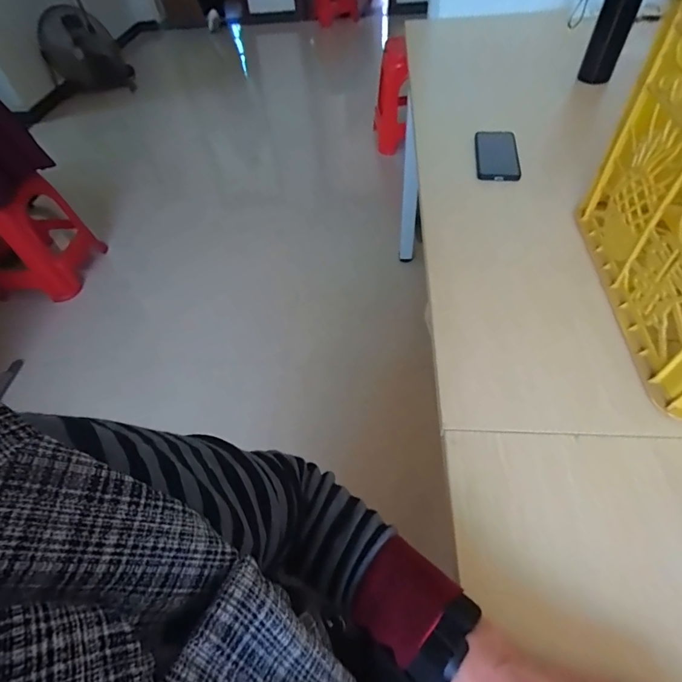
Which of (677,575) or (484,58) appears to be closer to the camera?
(677,575)

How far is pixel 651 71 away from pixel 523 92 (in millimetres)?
420

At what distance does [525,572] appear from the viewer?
36.4 centimetres

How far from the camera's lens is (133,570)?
0.159 meters

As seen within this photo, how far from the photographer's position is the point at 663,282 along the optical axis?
0.440 metres

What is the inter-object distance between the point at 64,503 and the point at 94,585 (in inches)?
1.36

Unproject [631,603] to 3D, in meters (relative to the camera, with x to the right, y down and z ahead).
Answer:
(0.256, 0.232, 0.354)

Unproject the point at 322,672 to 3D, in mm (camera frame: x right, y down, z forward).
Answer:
(-10, 183, 221)

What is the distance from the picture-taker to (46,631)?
5.12 inches

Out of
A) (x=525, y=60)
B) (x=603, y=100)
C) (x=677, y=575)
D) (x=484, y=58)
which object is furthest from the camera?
(x=603, y=100)

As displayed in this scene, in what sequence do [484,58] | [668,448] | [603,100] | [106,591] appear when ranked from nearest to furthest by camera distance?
[106,591] < [668,448] < [484,58] < [603,100]

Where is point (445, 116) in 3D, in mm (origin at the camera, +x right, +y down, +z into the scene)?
(213, -457, 820)

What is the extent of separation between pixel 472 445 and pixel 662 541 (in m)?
0.190

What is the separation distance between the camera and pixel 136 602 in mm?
164

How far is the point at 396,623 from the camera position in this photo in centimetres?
31.2

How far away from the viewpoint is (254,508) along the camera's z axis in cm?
26.8

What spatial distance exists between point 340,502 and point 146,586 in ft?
0.648

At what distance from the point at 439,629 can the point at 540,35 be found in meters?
1.237

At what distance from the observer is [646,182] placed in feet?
1.578

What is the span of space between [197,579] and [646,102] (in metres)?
0.670

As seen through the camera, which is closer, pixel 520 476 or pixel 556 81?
pixel 520 476

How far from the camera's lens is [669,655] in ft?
1.075

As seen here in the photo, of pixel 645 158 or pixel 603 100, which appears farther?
pixel 603 100
